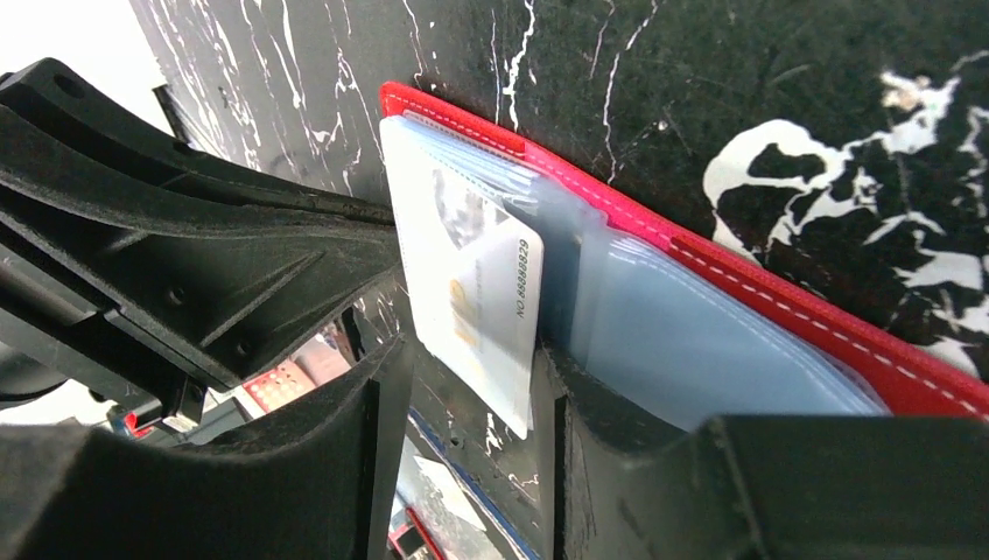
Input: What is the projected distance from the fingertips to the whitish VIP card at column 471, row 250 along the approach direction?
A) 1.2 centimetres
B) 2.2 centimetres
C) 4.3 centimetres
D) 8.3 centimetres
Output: A) 1.2 centimetres
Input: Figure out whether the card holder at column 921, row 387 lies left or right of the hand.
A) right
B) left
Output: A) right
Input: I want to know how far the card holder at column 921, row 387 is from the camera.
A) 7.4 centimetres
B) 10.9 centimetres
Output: A) 7.4 centimetres
